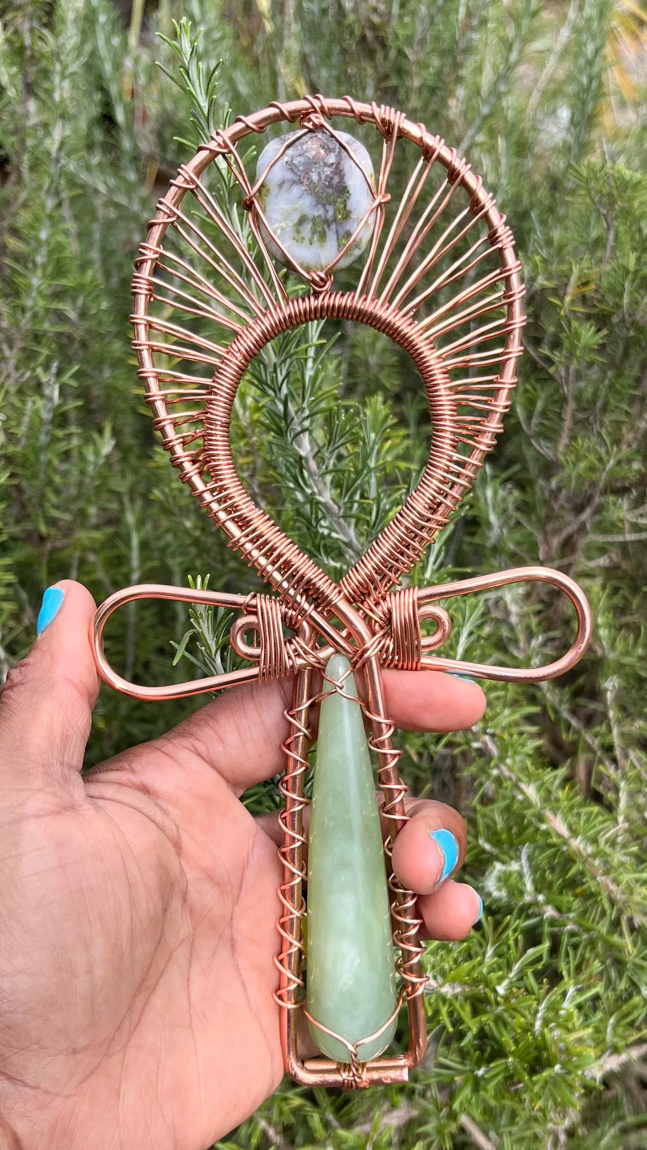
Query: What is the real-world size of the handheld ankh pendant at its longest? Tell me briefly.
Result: I'd guess 23.8 cm.
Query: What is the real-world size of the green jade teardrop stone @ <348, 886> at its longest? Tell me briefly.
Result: I'd guess 9.7 cm.
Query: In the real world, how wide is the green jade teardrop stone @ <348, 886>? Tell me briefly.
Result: Approximately 1.8 cm.
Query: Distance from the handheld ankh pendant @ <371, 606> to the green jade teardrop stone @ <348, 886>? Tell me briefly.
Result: Close to 6.7 cm.
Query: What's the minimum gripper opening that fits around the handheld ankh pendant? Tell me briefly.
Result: My estimate is 11.1 cm.
